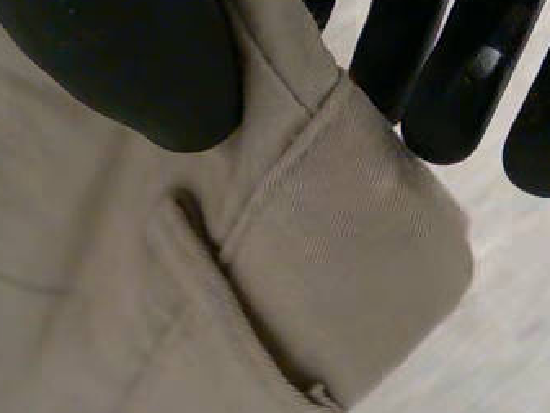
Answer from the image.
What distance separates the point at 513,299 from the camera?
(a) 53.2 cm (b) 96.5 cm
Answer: a
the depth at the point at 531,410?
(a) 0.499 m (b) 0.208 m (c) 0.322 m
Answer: a
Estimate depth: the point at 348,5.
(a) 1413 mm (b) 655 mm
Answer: b
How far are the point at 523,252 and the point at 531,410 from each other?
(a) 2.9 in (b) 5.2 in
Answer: b
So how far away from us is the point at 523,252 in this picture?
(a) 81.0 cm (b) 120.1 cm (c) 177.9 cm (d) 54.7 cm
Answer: d
